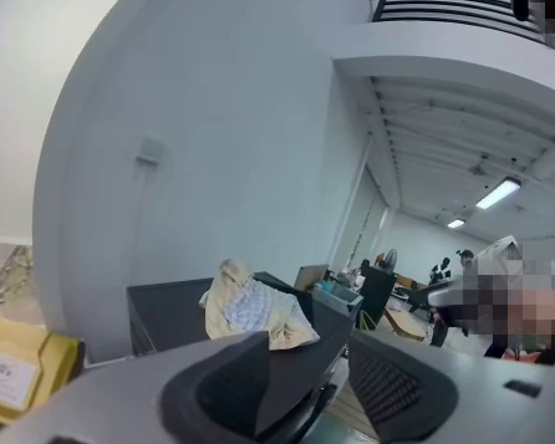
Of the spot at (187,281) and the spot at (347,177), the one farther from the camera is the spot at (347,177).
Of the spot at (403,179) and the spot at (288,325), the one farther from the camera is the spot at (403,179).
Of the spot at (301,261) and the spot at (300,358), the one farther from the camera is the spot at (301,261).
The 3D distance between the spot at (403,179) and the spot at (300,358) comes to 4.25 meters.
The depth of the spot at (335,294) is 1.96 meters.
